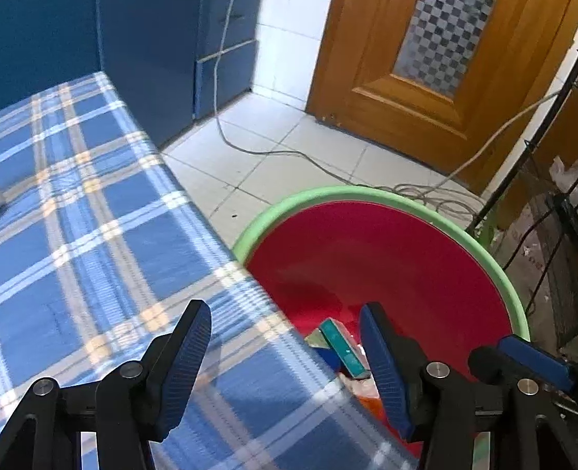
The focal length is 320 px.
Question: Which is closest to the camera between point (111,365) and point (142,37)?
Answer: point (111,365)

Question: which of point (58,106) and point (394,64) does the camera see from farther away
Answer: point (394,64)

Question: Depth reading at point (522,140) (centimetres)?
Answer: 97.0 centimeters

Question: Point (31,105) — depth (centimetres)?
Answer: 25.2 centimeters

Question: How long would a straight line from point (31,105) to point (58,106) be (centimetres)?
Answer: 4.8 centimeters

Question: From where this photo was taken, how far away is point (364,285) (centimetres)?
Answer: 37.2 centimeters

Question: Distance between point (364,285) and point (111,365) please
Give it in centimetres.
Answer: 29.9 centimeters

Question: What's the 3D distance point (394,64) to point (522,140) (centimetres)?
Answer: 59.4 centimeters

